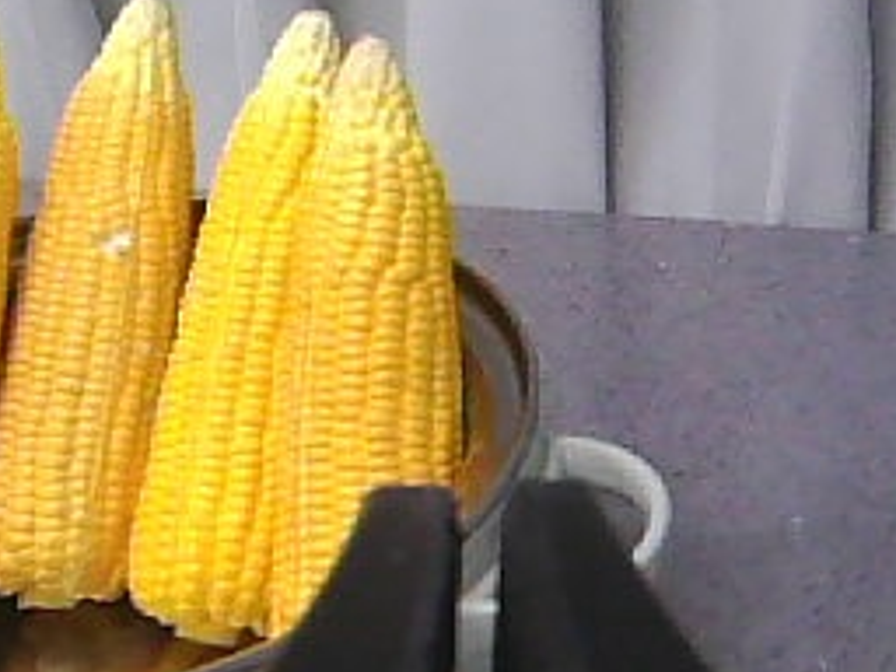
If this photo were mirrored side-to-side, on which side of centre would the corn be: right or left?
Right.
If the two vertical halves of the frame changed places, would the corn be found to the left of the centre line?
No.
